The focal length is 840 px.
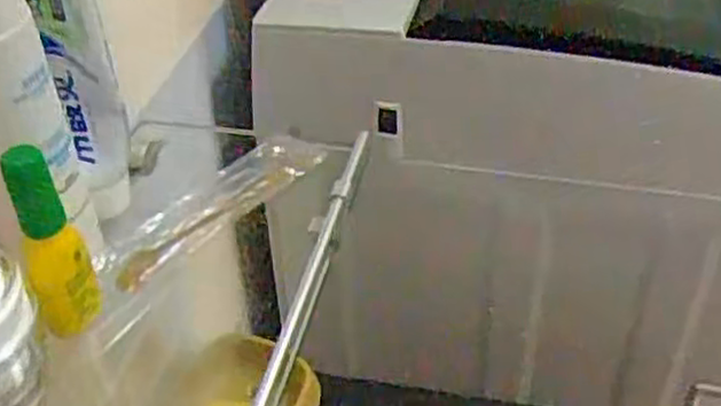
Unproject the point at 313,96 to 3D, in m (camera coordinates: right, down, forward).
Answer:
(-0.036, -0.082, 0.648)

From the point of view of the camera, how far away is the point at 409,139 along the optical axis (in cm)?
66.9

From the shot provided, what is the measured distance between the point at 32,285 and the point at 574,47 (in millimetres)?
412

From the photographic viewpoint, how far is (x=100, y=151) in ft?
1.43

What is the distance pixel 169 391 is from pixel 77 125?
28.0 centimetres

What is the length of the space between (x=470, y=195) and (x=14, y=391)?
0.42 m

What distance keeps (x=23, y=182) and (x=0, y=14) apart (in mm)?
68

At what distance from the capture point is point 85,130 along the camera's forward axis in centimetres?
42.8

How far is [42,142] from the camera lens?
0.36 metres

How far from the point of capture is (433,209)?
70.0 centimetres

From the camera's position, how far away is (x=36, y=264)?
14.34 inches

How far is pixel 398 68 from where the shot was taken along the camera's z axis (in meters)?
0.63

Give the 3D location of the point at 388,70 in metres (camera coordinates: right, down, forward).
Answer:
(0.021, -0.100, 0.630)

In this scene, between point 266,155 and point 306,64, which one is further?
point 306,64

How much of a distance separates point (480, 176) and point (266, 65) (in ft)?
0.64

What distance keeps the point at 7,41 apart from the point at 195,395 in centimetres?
37.5

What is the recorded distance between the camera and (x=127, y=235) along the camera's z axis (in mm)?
436

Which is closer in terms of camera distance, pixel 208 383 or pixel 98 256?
pixel 98 256

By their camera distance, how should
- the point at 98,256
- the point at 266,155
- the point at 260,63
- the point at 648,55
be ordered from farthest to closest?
the point at 260,63, the point at 648,55, the point at 266,155, the point at 98,256

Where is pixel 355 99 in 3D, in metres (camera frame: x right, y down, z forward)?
(-0.004, -0.080, 0.646)

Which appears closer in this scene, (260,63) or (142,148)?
(142,148)

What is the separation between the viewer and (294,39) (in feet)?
2.05

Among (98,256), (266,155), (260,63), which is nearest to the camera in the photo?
(98,256)
